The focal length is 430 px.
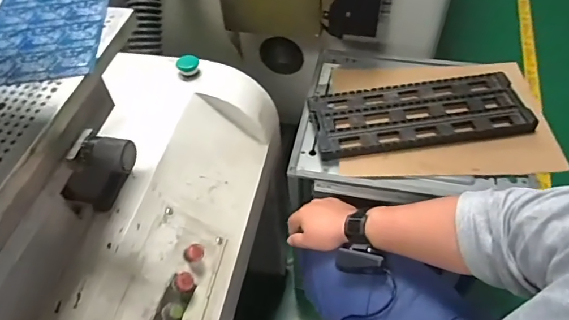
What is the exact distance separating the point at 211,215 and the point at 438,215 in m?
0.324

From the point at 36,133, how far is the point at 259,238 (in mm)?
890

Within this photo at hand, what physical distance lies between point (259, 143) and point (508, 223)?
425 millimetres

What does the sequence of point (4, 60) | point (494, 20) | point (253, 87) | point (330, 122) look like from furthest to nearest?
point (494, 20), point (330, 122), point (253, 87), point (4, 60)

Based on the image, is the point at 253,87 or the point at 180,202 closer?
the point at 180,202

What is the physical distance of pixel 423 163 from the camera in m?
0.836

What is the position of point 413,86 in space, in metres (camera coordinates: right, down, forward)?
(0.280, -0.161, 0.936)

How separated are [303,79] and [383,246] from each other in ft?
2.800

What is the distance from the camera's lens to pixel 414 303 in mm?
602

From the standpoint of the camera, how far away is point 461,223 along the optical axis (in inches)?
20.46

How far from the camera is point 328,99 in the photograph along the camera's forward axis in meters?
0.924

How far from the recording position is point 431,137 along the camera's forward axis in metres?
0.852

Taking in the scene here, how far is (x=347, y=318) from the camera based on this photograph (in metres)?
0.644

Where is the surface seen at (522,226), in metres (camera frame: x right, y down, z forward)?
(0.245, 0.069, 0.441)

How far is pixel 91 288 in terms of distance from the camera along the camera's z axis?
50.1 cm

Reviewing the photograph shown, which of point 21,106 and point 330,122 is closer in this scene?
point 21,106

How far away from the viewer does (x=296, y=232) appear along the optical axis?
730 millimetres

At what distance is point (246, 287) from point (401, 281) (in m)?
0.734

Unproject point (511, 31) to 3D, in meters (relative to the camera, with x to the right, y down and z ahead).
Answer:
(1.192, -0.673, 2.254)

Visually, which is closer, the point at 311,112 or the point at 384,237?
the point at 384,237

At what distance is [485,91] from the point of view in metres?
0.924

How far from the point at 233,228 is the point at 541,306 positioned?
1.420 feet

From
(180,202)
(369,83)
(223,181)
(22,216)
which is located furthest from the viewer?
(369,83)
